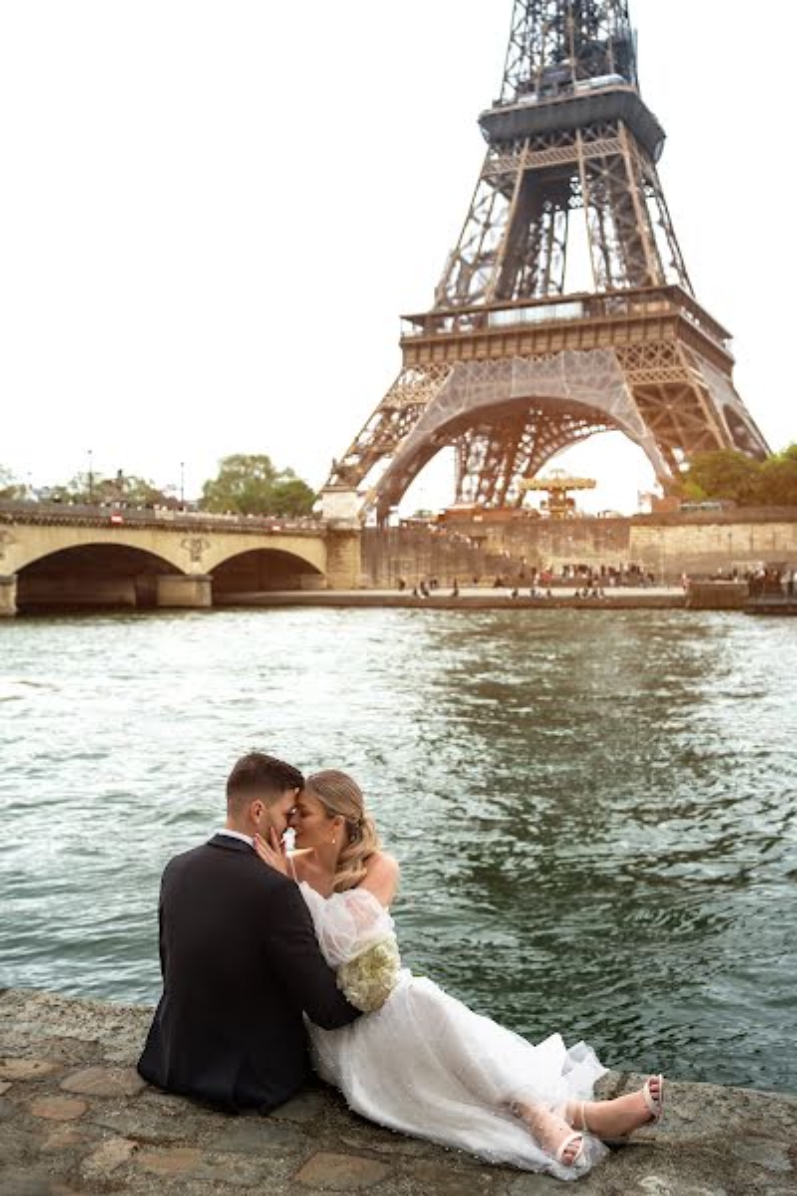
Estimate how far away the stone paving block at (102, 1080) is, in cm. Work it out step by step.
Opposite edges: (61, 1082), (144, 1086)
Physical size ≈ 32.8 cm
Size in pixels = sqrt((144 - 61)^2 + (1086 - 1082)^2) = 83 px
Focal length ≈ 1260 px
Depth = focal length * physical size / size in pixels = 1260 * 32.8 / 83 = 497.9 cm
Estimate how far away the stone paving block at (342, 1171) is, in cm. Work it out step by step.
Opposite edges: (299, 1169), (386, 1177)
Physical size ≈ 29.3 cm
Size in pixels = sqrt((386 - 299)^2 + (1177 - 1169)^2) = 87 px
Depth = focal length * physical size / size in pixels = 1260 * 29.3 / 87 = 424.3 cm
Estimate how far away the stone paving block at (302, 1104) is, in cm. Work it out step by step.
Opposite edges: (268, 1119), (324, 1089)
Physical size ≈ 23.6 cm
Size in pixels = sqrt((324 - 268)^2 + (1119 - 1089)^2) = 64 px
Depth = focal length * physical size / size in pixels = 1260 * 23.6 / 64 = 464.6 cm
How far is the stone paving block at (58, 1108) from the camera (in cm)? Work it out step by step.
Opposite edges: (32, 1103), (84, 1113)
Physical size ≈ 19.8 cm
Size in pixels = sqrt((84 - 32)^2 + (1113 - 1103)^2) = 53 px
Depth = focal length * physical size / size in pixels = 1260 * 19.8 / 53 = 470.7 cm
